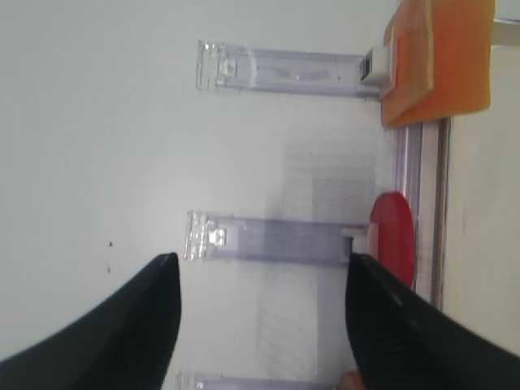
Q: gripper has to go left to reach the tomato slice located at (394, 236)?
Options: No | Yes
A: No
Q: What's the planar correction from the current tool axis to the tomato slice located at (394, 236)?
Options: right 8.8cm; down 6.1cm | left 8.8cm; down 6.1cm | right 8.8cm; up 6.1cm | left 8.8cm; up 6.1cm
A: right 8.8cm; down 6.1cm
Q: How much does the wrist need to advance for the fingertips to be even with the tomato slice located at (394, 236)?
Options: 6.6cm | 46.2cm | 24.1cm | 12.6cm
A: 12.6cm
